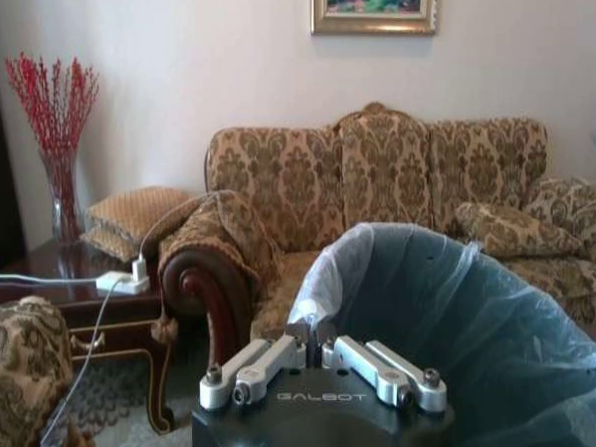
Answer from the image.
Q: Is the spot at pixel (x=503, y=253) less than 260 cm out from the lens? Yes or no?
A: yes
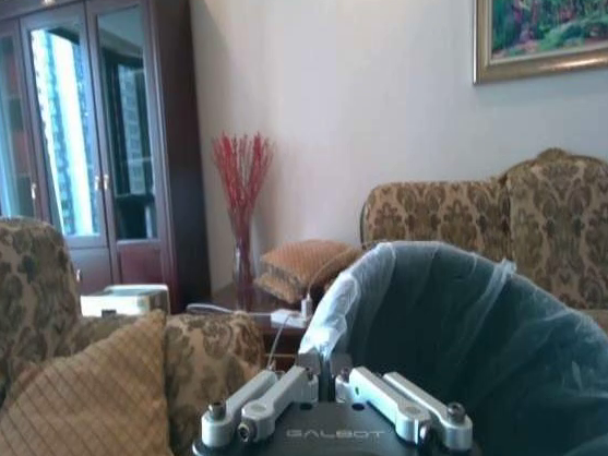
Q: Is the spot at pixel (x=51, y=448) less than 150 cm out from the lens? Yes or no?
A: yes
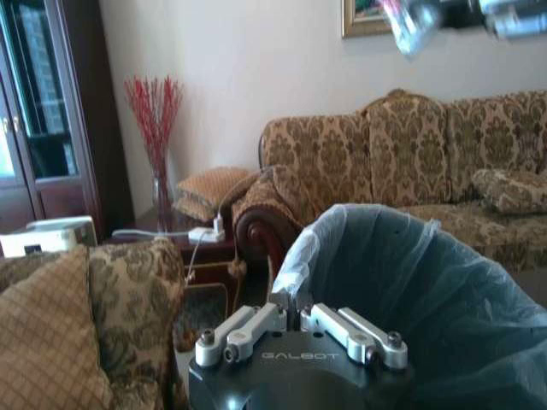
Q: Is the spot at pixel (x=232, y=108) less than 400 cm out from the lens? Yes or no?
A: yes
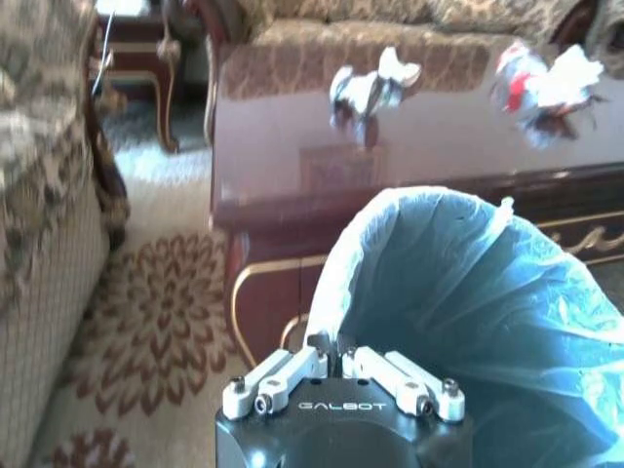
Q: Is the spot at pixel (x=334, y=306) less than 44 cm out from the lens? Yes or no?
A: yes
